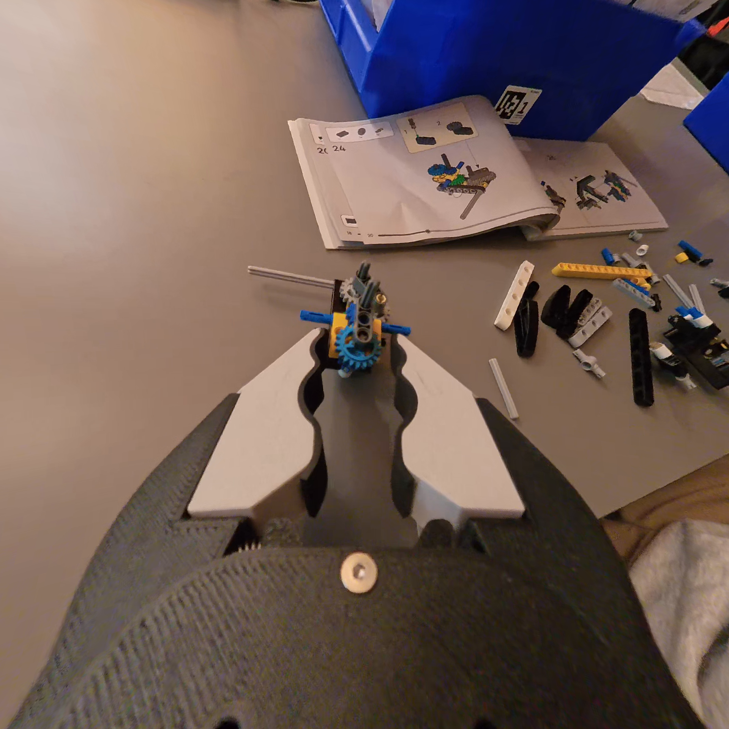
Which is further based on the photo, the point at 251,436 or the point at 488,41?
the point at 488,41

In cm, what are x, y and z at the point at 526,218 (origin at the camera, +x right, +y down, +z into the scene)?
(12.1, -10.9, 22.8)

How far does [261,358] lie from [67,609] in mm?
117

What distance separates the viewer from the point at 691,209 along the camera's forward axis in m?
0.355

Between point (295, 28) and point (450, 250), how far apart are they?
272mm

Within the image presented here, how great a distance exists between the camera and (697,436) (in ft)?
0.728

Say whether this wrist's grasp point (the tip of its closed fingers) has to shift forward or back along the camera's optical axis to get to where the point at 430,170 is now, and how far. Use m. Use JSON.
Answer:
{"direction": "forward", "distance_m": 0.086}

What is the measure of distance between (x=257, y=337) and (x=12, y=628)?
5.41 inches

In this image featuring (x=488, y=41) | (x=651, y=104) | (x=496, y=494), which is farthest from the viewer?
(x=651, y=104)

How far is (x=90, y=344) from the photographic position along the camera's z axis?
145mm

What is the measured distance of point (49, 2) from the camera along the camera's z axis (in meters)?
0.220

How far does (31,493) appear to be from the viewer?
0.392 feet

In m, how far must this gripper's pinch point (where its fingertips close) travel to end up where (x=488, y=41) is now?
0.246

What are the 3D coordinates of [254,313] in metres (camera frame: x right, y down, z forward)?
(-0.062, -0.029, 0.172)

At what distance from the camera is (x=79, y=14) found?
8.81 inches

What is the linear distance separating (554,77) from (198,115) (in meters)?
0.292

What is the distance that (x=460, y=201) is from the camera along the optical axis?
23.1 cm

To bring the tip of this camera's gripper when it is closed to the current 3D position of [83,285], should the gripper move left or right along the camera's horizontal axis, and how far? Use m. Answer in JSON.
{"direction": "left", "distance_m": 0.141}

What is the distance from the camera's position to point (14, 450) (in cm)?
12.3

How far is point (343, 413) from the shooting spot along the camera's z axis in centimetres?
16.3

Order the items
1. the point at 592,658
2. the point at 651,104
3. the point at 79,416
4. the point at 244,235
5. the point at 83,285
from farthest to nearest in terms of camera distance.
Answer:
the point at 651,104, the point at 244,235, the point at 83,285, the point at 79,416, the point at 592,658

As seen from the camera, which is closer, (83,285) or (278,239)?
(83,285)

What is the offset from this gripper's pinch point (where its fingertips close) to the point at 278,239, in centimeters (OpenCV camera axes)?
(-5.5, -6.6, 4.2)

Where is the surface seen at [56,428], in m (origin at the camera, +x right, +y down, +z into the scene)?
(-0.130, 0.027, 0.129)

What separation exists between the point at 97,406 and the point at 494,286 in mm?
247

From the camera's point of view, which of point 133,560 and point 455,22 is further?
point 455,22

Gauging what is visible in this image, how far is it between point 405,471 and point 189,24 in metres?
0.386
